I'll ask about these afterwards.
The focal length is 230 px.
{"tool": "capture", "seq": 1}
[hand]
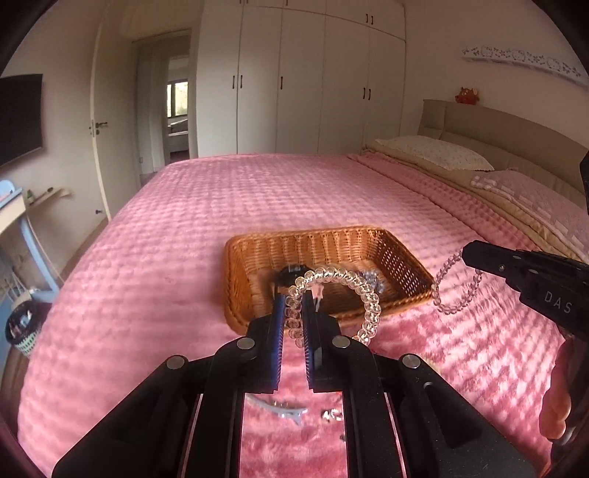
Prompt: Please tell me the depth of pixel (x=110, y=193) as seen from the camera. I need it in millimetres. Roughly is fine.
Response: 1634 mm

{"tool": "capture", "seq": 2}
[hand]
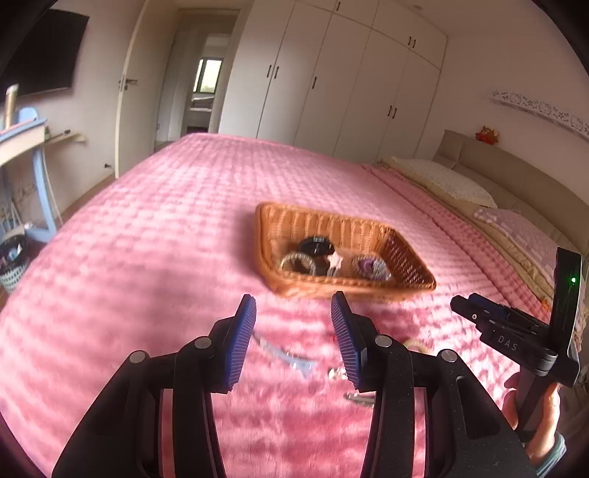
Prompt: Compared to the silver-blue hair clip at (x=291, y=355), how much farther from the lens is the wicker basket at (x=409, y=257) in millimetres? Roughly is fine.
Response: 157 mm

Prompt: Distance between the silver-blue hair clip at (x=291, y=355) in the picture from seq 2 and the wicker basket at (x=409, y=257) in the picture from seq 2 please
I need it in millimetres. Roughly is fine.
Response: 282 mm

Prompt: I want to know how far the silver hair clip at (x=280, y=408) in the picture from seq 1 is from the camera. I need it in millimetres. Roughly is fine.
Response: 188 mm

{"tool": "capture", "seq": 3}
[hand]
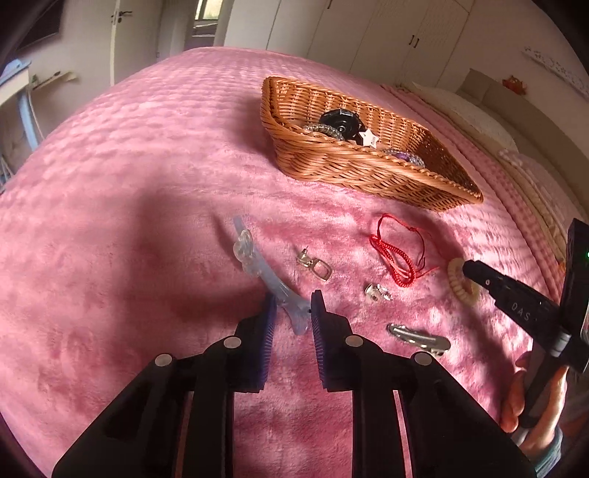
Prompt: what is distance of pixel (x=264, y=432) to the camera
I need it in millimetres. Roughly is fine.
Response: 82 mm

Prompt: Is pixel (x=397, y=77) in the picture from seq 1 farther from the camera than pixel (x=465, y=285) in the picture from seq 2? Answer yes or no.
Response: yes

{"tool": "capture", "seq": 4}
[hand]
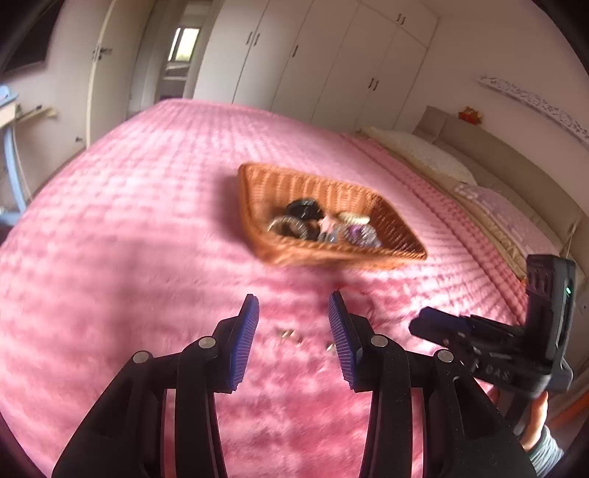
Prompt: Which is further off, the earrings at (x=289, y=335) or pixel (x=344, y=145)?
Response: pixel (x=344, y=145)

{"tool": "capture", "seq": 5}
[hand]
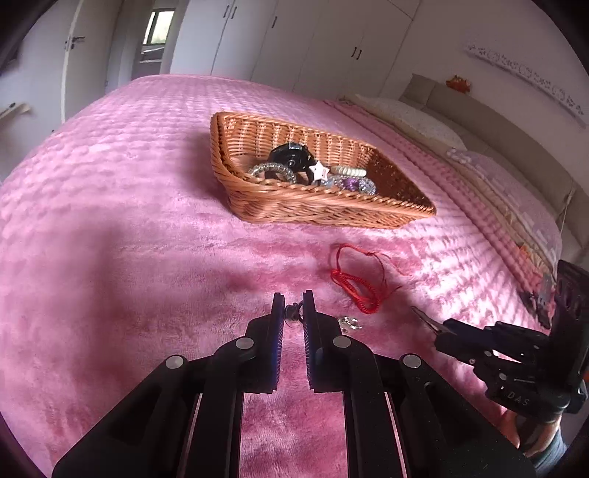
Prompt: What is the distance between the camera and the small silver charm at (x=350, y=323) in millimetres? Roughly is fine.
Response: 168 mm

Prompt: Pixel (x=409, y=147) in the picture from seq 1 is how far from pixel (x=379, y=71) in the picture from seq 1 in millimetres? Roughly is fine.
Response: 1285 mm

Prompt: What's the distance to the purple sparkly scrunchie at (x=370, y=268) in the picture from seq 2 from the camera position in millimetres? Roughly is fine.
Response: 361 mm

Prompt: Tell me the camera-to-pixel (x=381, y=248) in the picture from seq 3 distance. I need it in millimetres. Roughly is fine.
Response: 180 mm

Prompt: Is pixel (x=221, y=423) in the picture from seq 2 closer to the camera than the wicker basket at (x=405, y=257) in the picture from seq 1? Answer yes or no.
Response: yes

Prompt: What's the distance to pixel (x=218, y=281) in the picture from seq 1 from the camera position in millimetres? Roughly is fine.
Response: 345 mm

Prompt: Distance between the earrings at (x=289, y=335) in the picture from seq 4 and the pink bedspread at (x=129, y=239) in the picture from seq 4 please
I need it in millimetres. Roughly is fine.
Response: 212 mm

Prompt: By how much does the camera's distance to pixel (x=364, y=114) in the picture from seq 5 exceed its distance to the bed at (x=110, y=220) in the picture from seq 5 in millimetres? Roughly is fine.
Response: 1018 mm

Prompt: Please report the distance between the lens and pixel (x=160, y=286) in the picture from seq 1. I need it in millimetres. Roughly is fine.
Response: 321 mm

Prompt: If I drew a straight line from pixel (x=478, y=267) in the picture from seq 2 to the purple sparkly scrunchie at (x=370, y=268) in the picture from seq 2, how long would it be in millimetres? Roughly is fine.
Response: 575 mm

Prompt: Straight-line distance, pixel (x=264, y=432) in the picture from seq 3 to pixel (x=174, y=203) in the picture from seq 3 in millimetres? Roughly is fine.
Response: 160 mm

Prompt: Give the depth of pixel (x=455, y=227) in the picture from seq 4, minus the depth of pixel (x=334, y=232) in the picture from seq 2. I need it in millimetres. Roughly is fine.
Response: 270 mm

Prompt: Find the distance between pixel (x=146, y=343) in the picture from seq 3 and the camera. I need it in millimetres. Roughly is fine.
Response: 92 mm

